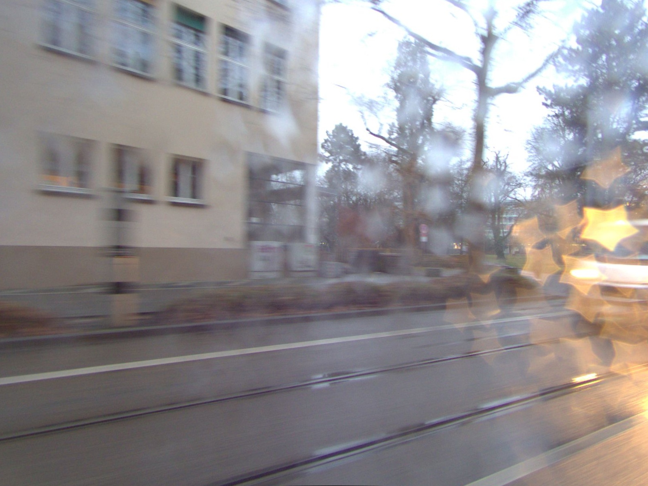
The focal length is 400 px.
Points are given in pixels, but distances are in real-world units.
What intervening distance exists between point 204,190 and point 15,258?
5609mm

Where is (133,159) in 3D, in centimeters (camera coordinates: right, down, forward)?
(-599, -252, 1280)

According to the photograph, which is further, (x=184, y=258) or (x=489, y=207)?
(x=184, y=258)

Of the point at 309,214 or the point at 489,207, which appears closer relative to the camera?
the point at 489,207

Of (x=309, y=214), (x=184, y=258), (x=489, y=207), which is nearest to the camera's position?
(x=489, y=207)

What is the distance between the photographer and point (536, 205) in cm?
3314

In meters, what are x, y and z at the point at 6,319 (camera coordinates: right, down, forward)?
(-4.75, 1.10, 6.12)

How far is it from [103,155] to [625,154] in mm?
37139

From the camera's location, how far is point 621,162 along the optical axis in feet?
95.9

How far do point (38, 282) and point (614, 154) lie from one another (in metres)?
38.8

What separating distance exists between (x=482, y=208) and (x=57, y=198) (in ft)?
39.7

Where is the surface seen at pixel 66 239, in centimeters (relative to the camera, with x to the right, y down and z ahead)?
(-725, -10, 1150)

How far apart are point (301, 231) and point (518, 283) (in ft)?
29.0

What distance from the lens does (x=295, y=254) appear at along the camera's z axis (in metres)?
16.2

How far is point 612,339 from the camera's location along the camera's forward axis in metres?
7.46

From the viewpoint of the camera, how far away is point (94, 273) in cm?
1196

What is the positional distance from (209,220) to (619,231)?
11.8m

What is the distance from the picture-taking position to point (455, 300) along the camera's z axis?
1026cm

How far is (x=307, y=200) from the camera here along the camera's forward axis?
56.3 feet

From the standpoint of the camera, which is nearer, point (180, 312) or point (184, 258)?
point (180, 312)

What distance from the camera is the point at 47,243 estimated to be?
36.7 ft

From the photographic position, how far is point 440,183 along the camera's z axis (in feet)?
101

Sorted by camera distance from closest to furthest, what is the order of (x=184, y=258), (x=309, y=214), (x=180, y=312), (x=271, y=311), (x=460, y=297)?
1. (x=180, y=312)
2. (x=271, y=311)
3. (x=460, y=297)
4. (x=184, y=258)
5. (x=309, y=214)
